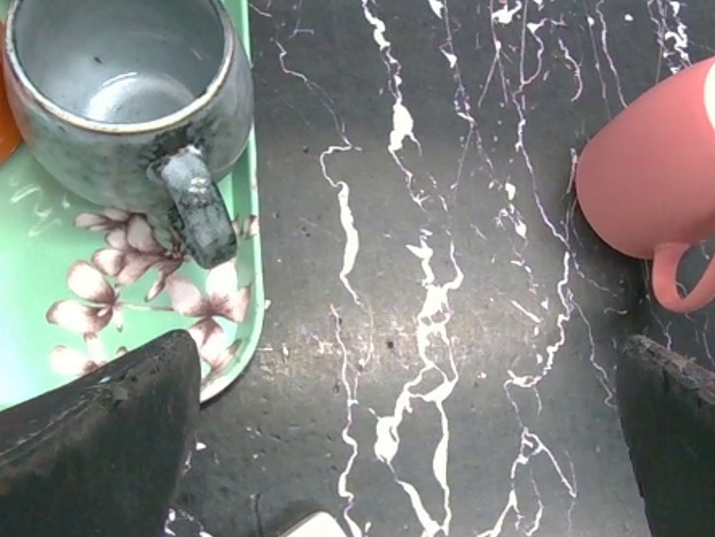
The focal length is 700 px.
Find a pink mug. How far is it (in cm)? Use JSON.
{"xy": [683, 166], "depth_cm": 31.1}
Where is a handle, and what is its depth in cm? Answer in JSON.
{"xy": [200, 220], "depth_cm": 25.7}
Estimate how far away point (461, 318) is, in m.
0.355
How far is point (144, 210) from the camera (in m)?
0.297
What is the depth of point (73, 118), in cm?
24.3
